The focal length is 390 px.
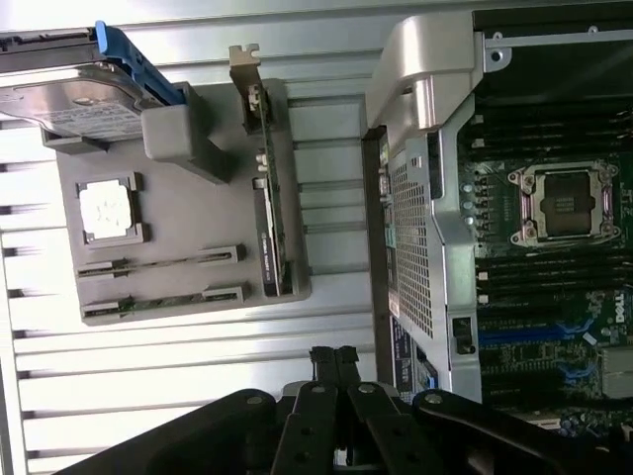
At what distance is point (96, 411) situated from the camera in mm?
375

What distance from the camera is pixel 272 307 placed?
371 millimetres

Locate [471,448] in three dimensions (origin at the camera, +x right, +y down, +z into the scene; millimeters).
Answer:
(37, 49, 92)

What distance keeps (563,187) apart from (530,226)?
46mm

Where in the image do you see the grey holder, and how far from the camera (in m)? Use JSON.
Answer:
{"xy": [189, 189], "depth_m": 0.356}

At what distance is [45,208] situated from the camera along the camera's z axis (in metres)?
0.36

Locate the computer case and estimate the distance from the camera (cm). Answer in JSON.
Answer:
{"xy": [415, 189], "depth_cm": 24.5}

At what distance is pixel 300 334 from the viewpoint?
1.221 feet

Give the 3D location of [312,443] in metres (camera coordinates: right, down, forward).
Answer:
(-0.001, 0.041, 0.080)

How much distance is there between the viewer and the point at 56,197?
363 millimetres

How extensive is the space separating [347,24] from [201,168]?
209 millimetres

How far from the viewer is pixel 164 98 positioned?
0.28 m

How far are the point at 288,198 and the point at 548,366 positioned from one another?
0.29 m

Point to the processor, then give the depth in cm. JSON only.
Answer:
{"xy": [107, 210], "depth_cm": 34.3}

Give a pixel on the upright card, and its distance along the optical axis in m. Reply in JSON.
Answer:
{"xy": [265, 227], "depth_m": 0.288}

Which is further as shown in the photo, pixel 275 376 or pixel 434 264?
pixel 275 376

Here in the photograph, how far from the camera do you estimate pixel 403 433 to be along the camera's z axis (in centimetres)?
8.3

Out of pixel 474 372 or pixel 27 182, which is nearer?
pixel 474 372

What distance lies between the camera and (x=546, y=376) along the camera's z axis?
362mm

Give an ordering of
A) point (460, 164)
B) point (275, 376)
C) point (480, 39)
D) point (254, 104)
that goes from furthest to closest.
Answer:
point (275, 376) > point (460, 164) > point (254, 104) > point (480, 39)

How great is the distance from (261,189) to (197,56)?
169 millimetres

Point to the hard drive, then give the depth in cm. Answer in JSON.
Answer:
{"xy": [80, 99], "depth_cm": 24.3}
